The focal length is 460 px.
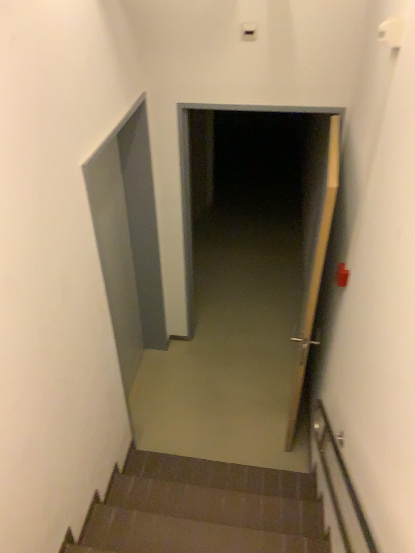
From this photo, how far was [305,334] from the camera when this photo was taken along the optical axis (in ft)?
8.41

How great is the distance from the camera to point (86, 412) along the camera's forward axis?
2164 millimetres

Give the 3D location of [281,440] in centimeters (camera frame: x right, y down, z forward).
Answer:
(52, 118, 321)

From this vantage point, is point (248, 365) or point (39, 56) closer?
point (39, 56)

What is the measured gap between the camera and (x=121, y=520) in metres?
2.32

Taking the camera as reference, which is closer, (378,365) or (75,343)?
(378,365)

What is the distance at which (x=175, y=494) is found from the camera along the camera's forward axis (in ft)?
8.40

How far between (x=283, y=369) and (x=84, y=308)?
2157 mm

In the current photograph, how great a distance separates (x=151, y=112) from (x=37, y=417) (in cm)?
193

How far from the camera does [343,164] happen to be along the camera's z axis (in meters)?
2.63

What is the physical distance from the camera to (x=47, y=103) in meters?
1.56

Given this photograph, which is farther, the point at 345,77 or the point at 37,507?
the point at 345,77

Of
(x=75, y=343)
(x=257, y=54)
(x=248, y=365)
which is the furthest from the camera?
(x=248, y=365)

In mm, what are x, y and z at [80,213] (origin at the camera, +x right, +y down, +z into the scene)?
(-524, -235, 1910)

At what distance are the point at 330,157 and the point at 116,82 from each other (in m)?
1.10

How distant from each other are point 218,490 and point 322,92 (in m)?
2.34

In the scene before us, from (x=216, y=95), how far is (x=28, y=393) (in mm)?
1966

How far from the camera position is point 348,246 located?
2.38 metres

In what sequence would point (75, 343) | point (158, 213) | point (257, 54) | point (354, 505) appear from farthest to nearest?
point (158, 213) → point (257, 54) → point (75, 343) → point (354, 505)

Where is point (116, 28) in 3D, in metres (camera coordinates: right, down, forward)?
(-0.43, -1.15, 2.18)

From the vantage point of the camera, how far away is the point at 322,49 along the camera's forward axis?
2.53 metres

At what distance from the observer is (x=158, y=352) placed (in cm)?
388

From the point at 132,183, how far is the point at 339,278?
1.46 metres
